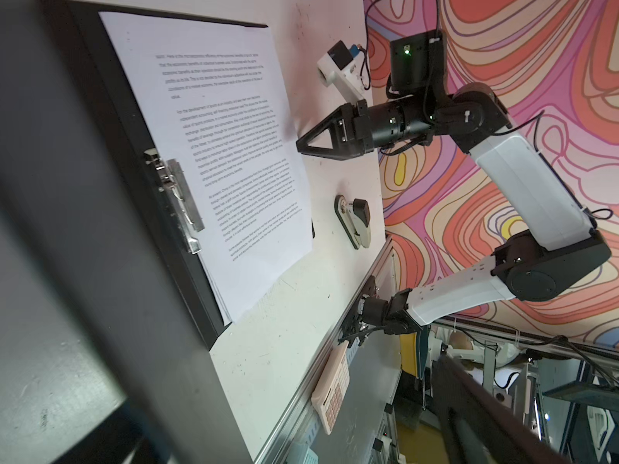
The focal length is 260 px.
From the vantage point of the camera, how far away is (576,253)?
1.159ft

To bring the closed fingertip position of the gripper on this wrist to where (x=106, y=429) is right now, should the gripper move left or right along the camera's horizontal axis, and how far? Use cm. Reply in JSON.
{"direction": "left", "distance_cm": 4.7}

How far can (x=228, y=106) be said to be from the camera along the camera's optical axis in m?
0.298

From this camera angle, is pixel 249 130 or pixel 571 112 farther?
pixel 571 112

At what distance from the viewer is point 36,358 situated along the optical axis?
0.177 m

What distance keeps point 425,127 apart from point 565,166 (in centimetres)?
46.4

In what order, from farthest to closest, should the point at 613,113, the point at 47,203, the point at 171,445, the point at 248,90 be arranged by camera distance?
the point at 613,113
the point at 248,90
the point at 171,445
the point at 47,203

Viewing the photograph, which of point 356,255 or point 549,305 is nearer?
point 356,255

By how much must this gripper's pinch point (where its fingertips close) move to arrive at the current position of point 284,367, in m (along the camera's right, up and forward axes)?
(-0.038, -0.155, 0.329)

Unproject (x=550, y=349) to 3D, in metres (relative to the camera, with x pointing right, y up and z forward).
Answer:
(0.675, -0.308, 0.744)

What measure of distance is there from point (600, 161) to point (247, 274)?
76.6cm

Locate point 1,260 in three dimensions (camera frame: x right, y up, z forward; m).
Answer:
(-0.195, -0.017, 0.161)

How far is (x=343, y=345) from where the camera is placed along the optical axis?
0.524 metres

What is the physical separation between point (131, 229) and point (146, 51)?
0.146 m

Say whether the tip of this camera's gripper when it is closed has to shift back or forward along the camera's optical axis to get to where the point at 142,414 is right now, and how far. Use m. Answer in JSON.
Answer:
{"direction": "back", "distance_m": 0.025}

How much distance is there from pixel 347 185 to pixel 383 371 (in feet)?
2.026

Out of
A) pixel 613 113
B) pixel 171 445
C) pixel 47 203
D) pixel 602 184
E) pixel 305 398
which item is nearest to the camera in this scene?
pixel 47 203

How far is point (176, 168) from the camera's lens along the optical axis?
25.1 centimetres

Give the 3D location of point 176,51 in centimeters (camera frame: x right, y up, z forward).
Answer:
(-12.8, 16.2, 24.4)

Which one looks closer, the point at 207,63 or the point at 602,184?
the point at 207,63

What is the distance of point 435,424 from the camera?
2.300 meters

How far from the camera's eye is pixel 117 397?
22.0 centimetres

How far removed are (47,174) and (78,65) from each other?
0.258ft

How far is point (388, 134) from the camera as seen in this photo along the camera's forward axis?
37.9cm

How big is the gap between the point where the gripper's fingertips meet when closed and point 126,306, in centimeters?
20.1

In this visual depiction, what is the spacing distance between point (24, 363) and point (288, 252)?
292mm

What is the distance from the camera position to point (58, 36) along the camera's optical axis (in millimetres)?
176
